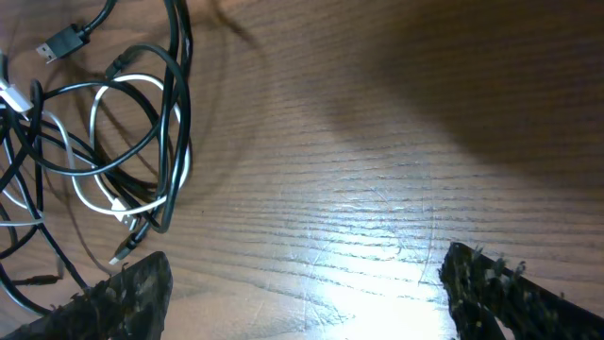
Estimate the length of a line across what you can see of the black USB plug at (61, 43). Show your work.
True size ~ 1.7 cm
Edge pixels: (55, 34), (69, 54)
Size in pixels = sqrt((69 - 55)**2 + (54 - 34)**2) = 24 px
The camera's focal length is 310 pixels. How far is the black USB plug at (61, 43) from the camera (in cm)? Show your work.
Depth = focal length * true size / size in pixels = 310 * 1.7 / 24 = 22.0 cm
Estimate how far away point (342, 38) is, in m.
0.150
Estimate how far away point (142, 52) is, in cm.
20.5
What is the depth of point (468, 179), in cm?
13.8
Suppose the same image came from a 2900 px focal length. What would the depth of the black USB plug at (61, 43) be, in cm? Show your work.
Depth = focal length * true size / size in pixels = 2900 * 1.7 / 24 = 205.4 cm
